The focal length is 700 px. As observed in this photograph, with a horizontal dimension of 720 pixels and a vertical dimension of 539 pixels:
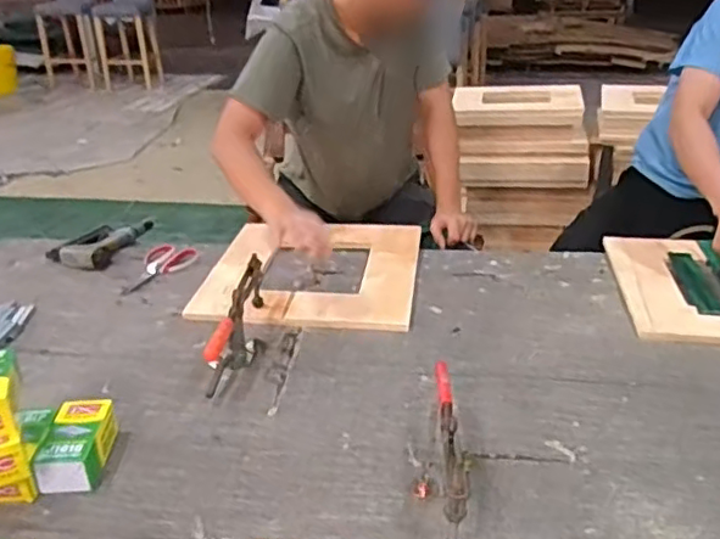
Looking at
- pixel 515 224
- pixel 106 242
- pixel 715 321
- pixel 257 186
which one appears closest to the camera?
pixel 715 321

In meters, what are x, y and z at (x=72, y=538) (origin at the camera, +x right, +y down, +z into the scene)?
(-0.315, 0.296, 0.783)

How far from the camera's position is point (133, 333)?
1215 mm

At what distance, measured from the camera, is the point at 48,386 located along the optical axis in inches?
42.34

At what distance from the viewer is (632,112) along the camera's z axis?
215.9 cm

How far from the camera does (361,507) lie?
82.1 centimetres

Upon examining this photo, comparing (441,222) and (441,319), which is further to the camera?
(441,222)

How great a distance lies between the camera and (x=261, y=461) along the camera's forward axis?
906 mm

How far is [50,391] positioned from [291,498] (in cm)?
44.6

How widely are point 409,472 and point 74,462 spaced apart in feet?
1.323

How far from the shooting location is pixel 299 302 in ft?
4.182

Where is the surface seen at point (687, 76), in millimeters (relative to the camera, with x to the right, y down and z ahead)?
(686, -405, 1447)

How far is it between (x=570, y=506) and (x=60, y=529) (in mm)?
582

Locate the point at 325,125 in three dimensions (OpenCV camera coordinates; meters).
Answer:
(-0.073, -0.311, 1.524)

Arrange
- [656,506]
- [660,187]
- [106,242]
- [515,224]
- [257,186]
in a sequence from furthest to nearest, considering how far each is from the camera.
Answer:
[515,224] > [660,187] > [106,242] > [257,186] > [656,506]

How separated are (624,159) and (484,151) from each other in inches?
16.48

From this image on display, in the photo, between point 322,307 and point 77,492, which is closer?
point 77,492

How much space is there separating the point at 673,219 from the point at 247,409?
41.67 inches

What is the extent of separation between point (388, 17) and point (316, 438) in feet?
3.056

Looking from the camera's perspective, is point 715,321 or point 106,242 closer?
point 715,321

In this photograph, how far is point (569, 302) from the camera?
1.281m

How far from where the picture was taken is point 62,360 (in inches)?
45.14

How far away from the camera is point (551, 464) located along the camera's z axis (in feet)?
2.876
